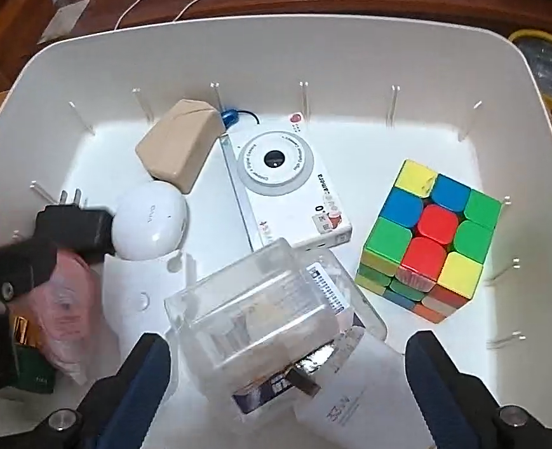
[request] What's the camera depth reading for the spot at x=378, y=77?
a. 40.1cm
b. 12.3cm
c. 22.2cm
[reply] c
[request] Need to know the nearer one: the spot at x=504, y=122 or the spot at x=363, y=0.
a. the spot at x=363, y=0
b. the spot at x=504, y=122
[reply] b
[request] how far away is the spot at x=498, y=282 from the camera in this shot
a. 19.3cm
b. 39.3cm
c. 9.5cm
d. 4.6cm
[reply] a
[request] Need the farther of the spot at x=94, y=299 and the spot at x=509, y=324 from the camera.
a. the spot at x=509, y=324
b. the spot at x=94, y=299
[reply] b
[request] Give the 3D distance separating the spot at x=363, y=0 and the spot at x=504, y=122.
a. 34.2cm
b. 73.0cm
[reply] b
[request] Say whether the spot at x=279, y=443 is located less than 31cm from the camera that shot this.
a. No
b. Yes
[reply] b
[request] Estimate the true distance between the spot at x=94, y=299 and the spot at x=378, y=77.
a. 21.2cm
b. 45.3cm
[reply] a
